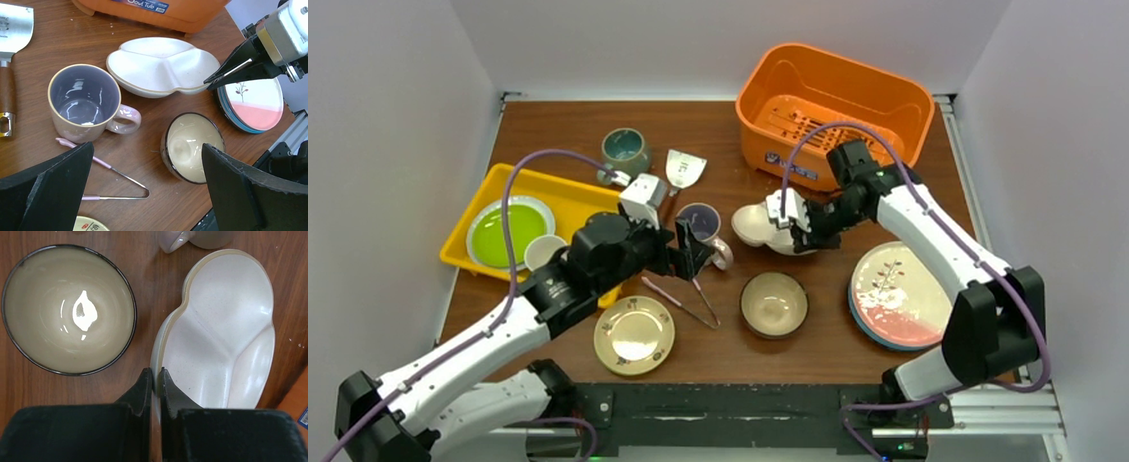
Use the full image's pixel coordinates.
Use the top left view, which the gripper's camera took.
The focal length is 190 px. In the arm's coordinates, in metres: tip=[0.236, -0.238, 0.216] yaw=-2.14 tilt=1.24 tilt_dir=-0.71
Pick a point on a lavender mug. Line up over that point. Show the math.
Lavender mug: at (84, 101)
Going straight down, the gripper lands at: (106, 170)
Error right in the image ≈ -0.052 m
Error up in the image ≈ 0.111 m
Image right, in the arm's axes = (cos(yaw), sin(yaw)) = (cos(-2.14), sin(-2.14)) = (-0.539, -0.842)
Image up, in the arm's axes = (-sin(yaw), cos(yaw)) = (0.842, -0.539)
Move = error right · image right + error up · image up = -0.052 · (-0.539, -0.842) + 0.111 · (0.842, -0.539) = (0.121, -0.016) m
New position = tip + move = (0.236, -0.238) + (0.121, -0.016) = (0.357, -0.254) m
Length of the move = √(0.121² + (-0.016)²) = 0.122 m
Lined up to begin with (within 0.02 m)? 0.122 ≥ 0.02, so no
